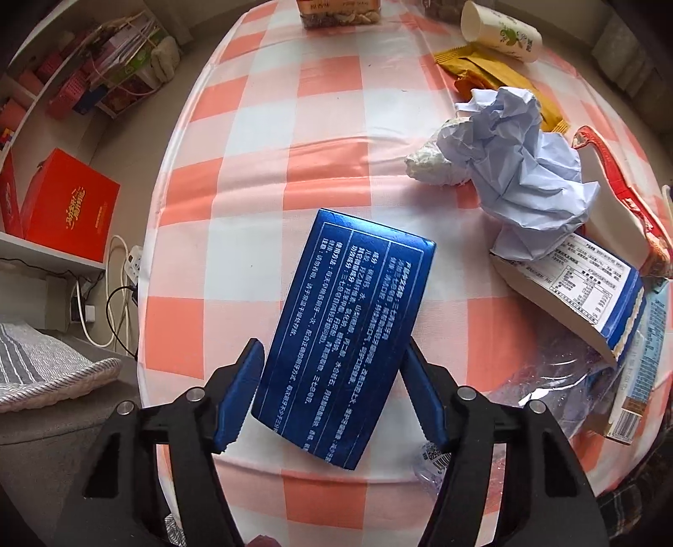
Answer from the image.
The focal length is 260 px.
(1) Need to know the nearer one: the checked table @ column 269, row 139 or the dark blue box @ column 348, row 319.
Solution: dark blue box
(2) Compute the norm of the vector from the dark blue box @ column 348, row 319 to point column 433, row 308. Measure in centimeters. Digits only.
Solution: 6.1
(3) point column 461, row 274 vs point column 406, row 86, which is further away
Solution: point column 406, row 86
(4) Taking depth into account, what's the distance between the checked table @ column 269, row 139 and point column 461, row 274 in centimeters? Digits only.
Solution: 16.5
